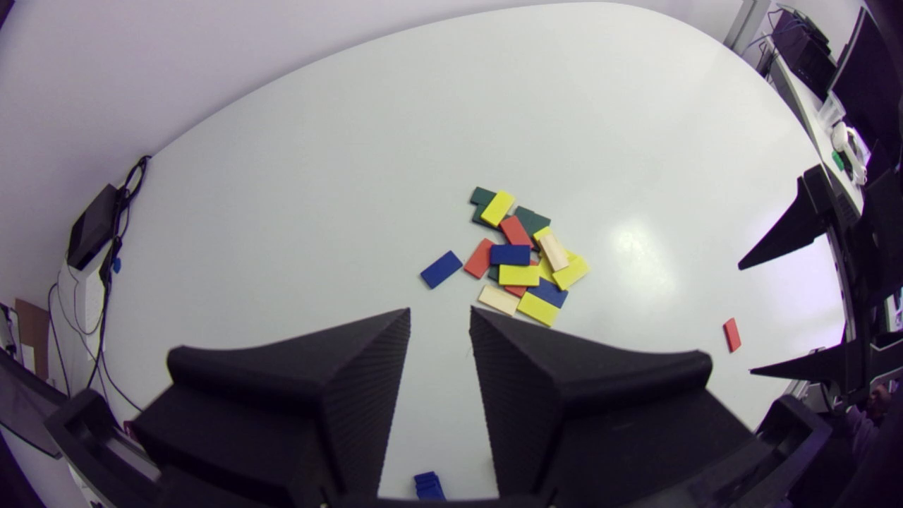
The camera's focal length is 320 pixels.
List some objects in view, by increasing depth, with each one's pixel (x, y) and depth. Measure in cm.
- blue block: [427, 485], 23.9 cm
- yellow block: [544, 312], 31.0 cm
- yellow block: [578, 267], 31.8 cm
- blue block: [547, 291], 31.8 cm
- yellow block: [501, 300], 32.0 cm
- yellow block: [508, 275], 32.3 cm
- blue block: [511, 255], 32.7 cm
- red block: [478, 263], 33.7 cm
- blue block: [449, 263], 34.2 cm
- red block: [511, 226], 34.4 cm
- yellow block: [496, 211], 35.2 cm
- dark green block: [482, 196], 36.7 cm

